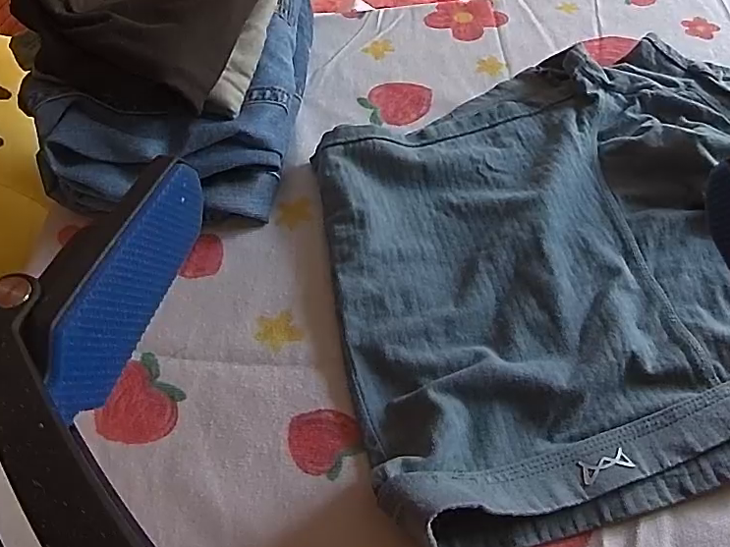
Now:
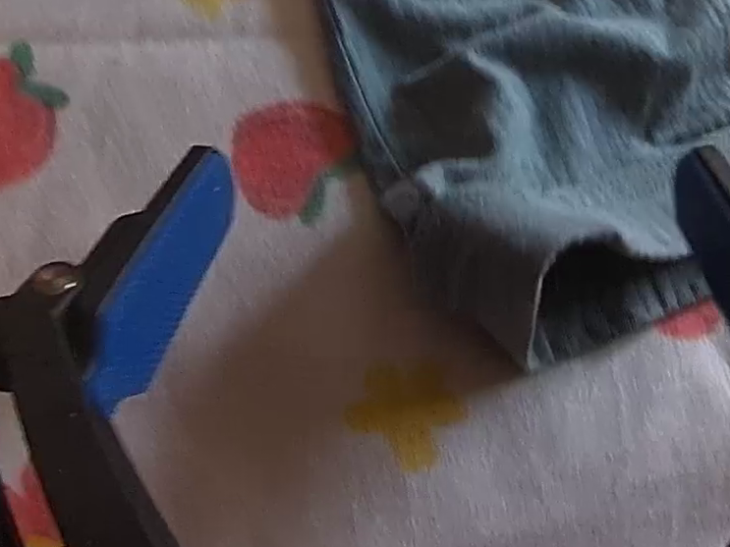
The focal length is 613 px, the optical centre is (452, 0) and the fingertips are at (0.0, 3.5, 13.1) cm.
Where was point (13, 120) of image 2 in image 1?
[147, 403]
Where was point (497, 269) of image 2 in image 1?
[412, 518]
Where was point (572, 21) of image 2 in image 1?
[502, 365]
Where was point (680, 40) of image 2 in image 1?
[578, 375]
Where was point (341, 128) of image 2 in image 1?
[353, 426]
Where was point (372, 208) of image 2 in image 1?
[368, 474]
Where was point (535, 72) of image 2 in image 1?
[474, 399]
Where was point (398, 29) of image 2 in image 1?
[390, 370]
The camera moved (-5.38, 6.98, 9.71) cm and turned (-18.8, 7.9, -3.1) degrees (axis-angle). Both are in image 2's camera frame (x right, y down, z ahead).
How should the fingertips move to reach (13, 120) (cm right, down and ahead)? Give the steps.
In image 1: (147, 403)
Lens distortion: too large to triangulate
Depth ≈ 14.2 cm
Right of the camera ≈ -12.8 cm
Down from the camera ≈ 3.5 cm
From the fingertips = (right, down, depth) - fingertips = (-12.8, 3.5, 14.2) - (0.0, 3.5, 13.1) = (-12.8, 0.0, 1.1) cm
Would closing now pinch that exact spot? no
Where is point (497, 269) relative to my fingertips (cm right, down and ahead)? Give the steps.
In image 1: (412, 518)
Lens distortion: too large to triangulate
Depth ≈ 10.3 cm
Right of the camera ≈ 0.8 cm
Down from the camera ≈ 4.9 cm
From the fingertips = (right, down, depth) - fingertips = (0.8, 4.9, 10.3) - (0.0, 3.5, 13.1) = (0.8, 1.4, -2.8) cm
Would closing now pinch that exact spot? maybe
